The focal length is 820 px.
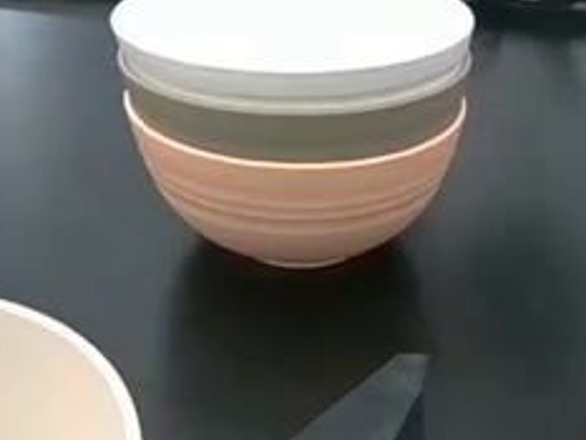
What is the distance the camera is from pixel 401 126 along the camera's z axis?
1.043 feet

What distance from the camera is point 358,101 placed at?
306 mm

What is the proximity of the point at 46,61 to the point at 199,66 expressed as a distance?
1.169 ft

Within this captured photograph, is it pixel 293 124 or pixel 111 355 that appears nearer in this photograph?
pixel 293 124

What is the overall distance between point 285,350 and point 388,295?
59 mm

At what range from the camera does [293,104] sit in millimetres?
306

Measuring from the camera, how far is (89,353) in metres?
0.24

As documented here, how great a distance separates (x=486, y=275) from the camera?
389 mm

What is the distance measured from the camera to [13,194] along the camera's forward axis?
467 millimetres

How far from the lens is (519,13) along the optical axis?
744 mm

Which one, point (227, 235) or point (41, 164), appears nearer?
point (227, 235)

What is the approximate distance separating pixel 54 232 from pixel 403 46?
0.20 meters

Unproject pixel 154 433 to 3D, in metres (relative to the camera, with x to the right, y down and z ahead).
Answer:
(-0.049, 0.079, 0.313)

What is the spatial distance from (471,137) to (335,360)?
0.24 m

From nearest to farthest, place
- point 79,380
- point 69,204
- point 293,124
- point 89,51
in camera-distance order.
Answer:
1. point 79,380
2. point 293,124
3. point 69,204
4. point 89,51

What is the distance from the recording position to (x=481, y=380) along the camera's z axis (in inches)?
12.83

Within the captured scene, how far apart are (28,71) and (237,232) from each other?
0.33m

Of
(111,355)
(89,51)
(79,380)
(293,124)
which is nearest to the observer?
(79,380)

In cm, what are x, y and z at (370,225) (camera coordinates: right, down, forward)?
(3.2, 0.2, 33.2)

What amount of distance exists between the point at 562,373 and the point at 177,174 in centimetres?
17.8

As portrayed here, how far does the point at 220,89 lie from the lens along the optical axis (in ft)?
1.01

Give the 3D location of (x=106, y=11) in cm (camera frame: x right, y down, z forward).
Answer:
(-14.8, -17.2, 72.6)

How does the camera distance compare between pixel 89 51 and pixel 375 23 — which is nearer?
pixel 375 23
